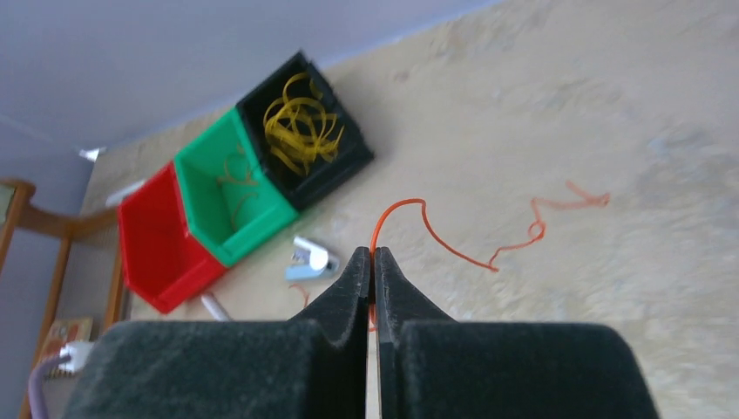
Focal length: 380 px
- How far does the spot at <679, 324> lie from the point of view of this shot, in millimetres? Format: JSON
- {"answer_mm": 303}
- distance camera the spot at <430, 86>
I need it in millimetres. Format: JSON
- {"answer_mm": 493}
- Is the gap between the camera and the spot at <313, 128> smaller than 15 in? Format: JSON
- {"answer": false}
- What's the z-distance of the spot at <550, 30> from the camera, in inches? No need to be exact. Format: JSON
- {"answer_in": 18}
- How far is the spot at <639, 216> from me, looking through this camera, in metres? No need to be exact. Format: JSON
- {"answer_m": 0.34}
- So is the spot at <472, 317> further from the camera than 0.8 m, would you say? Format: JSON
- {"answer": false}
